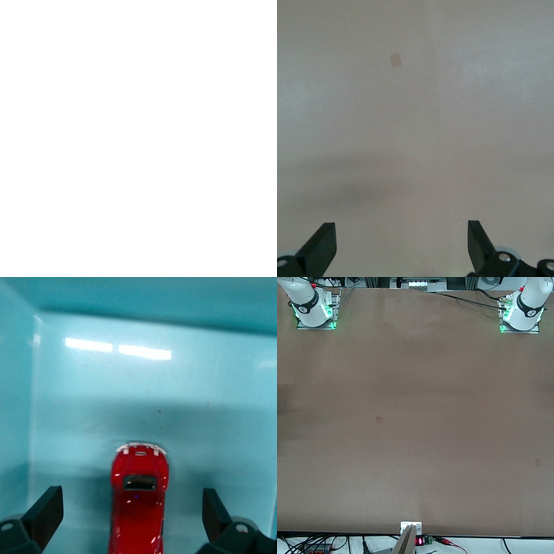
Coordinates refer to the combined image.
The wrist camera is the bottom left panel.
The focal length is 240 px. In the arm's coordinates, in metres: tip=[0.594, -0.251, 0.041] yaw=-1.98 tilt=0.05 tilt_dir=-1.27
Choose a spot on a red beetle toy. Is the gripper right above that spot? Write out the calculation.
Red beetle toy: pixel (138, 505)
Where the gripper would land: (135, 490)
Error right in the image ~ 0.001 m
Error up in the image ~ -0.013 m
Image right, in the arm's axes = (cos(yaw), sin(yaw)) = (cos(-1.98), sin(-1.98)) = (-0.398, -0.917)
Image up, in the arm's axes = (-sin(yaw), cos(yaw)) = (0.917, -0.398)
Move = error right * image right + error up * image up = 0.001 * (-0.398, -0.917) + (-0.013) * (0.917, -0.398) = (-0.012, 0.004) m
Goal = tip + move = (0.594, -0.251) + (-0.012, 0.004) = (0.582, -0.247) m
Length of the move = sqrt((-0.012)**2 + 0.004**2) = 0.013 m
Lined up (within 0.02 m)? 0.013 < 0.02, so yes
